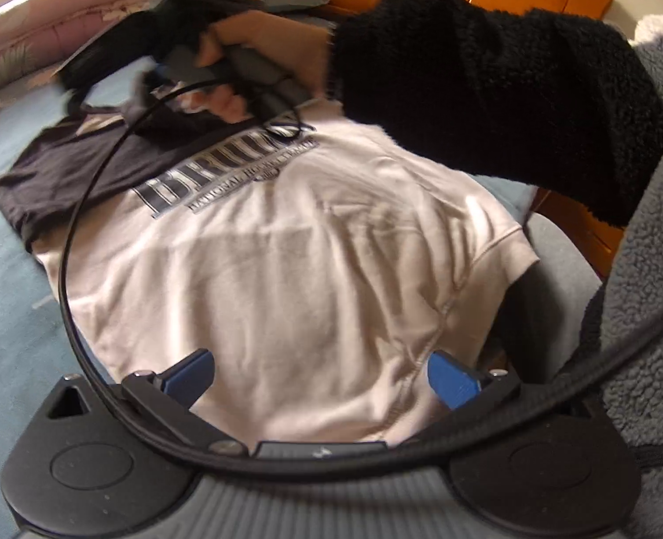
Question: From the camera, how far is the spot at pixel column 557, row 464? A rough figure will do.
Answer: 45 mm

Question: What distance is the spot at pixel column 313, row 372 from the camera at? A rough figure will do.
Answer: 209 mm

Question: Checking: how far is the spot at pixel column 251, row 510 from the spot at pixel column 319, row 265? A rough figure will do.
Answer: 222 mm

